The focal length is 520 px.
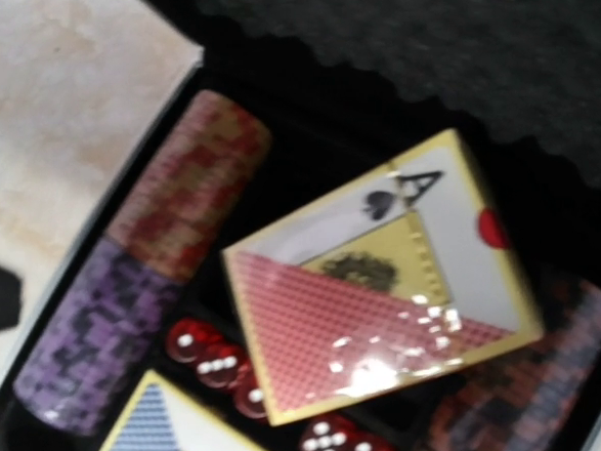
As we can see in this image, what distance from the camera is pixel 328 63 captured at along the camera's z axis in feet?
0.614

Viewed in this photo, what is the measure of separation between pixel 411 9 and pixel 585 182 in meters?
0.085

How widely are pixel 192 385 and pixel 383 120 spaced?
120 mm

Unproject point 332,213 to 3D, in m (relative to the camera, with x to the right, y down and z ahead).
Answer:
(0.010, -0.004, 0.166)

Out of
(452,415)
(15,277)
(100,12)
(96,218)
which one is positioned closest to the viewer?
(15,277)

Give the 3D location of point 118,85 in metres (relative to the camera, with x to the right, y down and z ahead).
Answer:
(-0.097, -0.074, 0.264)

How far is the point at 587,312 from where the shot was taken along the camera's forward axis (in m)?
0.147

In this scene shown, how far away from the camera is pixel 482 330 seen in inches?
5.39

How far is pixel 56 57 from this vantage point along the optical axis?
11.08 inches

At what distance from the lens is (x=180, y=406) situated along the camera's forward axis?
0.601 ft

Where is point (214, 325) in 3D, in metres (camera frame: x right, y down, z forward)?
(-0.033, 0.038, 0.198)

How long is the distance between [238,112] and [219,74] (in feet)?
0.079

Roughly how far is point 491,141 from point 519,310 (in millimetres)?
62

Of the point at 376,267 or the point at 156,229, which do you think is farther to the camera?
the point at 156,229

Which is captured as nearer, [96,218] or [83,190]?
[96,218]

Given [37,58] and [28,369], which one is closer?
[28,369]

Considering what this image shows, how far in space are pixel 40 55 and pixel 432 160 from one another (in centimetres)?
25.0

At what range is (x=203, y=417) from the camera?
7.12 inches

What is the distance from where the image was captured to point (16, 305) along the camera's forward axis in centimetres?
12.8

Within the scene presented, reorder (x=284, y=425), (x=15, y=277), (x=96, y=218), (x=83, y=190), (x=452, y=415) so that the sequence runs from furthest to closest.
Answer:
1. (x=83, y=190)
2. (x=96, y=218)
3. (x=284, y=425)
4. (x=452, y=415)
5. (x=15, y=277)

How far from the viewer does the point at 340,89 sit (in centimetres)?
18.7

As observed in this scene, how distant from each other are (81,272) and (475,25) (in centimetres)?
16.0

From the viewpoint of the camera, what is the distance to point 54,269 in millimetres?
241
